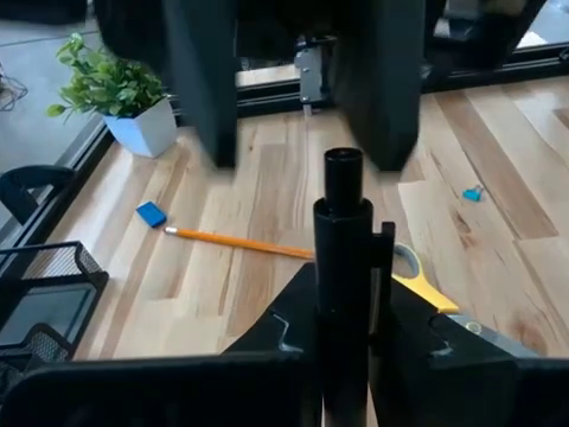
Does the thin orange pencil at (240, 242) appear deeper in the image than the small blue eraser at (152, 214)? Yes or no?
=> no
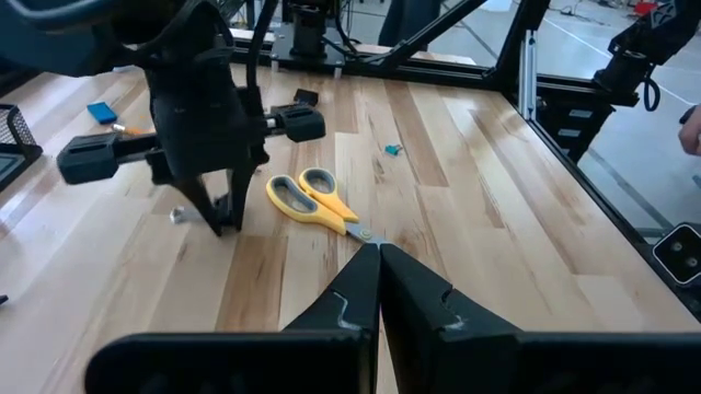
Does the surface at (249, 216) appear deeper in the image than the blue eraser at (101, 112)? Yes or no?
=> no
